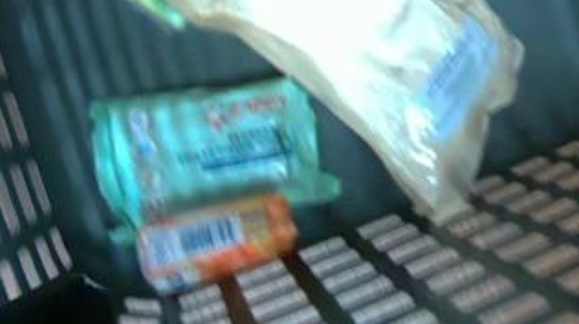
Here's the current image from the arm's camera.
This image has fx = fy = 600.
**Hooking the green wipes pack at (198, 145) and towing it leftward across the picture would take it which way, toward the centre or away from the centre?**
Away from the centre

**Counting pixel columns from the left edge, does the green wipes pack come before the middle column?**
Yes

